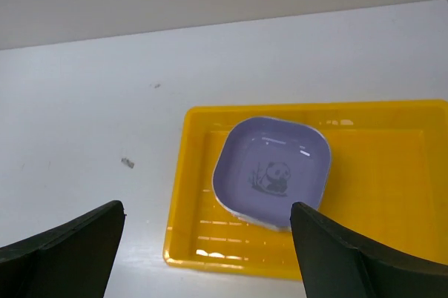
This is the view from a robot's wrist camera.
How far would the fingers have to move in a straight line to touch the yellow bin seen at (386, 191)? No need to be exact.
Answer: 36 centimeters.
